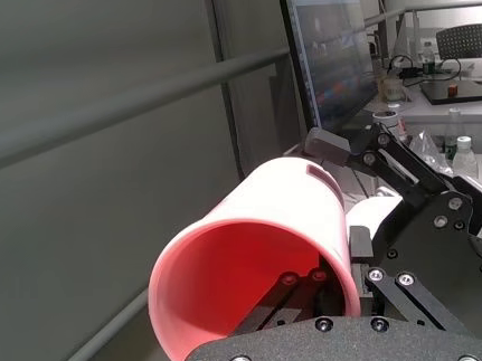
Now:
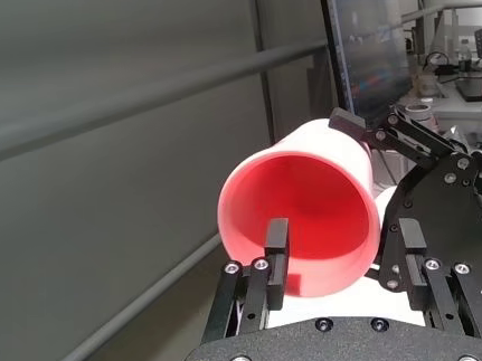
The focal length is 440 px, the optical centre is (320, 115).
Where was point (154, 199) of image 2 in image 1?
[110, 224]
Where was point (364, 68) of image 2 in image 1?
[328, 75]
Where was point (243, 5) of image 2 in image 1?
[200, 13]
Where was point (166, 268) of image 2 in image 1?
[125, 298]
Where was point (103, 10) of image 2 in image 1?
[43, 23]
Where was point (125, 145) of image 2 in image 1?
[74, 169]
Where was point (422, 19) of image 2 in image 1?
[384, 22]
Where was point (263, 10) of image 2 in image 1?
[221, 18]
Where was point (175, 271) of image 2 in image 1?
[133, 303]
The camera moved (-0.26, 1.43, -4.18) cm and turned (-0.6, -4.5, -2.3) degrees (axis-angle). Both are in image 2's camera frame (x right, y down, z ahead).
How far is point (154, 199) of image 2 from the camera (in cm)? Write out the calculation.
Match in image 1: (110, 224)
Lens distortion: small
Without the rotation = (110, 224) rotated by (0.6, 4.5, 2.3) degrees = (148, 208)
Disparity in y = 208 − 199 = 9 px, too small to triangulate
Depth ≈ 102.0 cm
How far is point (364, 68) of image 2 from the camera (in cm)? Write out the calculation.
Match in image 1: (328, 75)
Lens distortion: small
Without the rotation = (328, 75) rotated by (0.6, 4.5, 2.3) degrees = (364, 71)
Disparity in y = 71 − 68 = 3 px, too small to triangulate
Depth ≈ 115.9 cm
